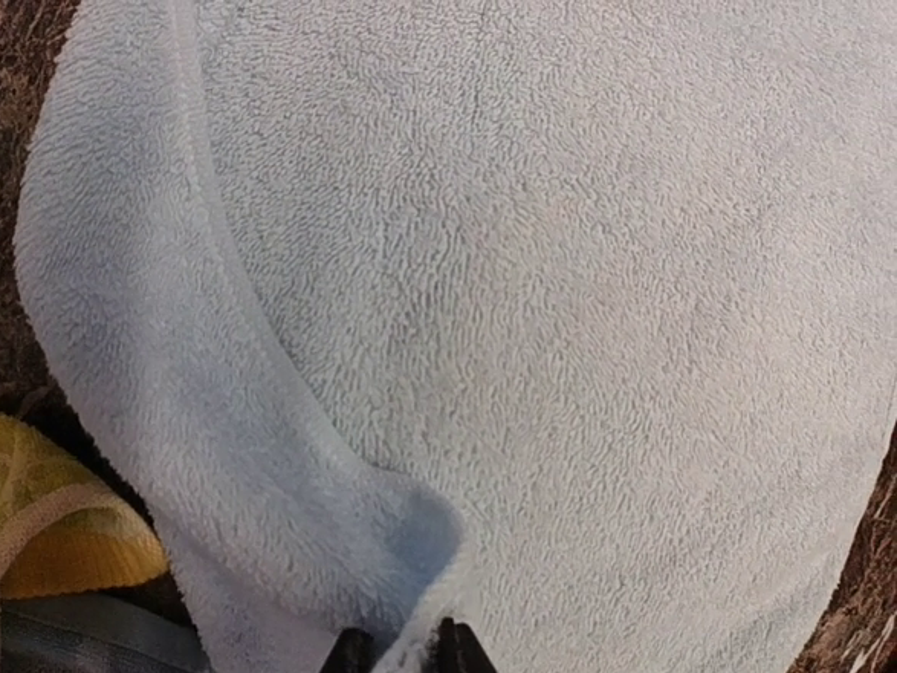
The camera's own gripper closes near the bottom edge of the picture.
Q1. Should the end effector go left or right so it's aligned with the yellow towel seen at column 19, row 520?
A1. Left.

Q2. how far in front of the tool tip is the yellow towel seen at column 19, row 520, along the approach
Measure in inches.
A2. 0.4 in.

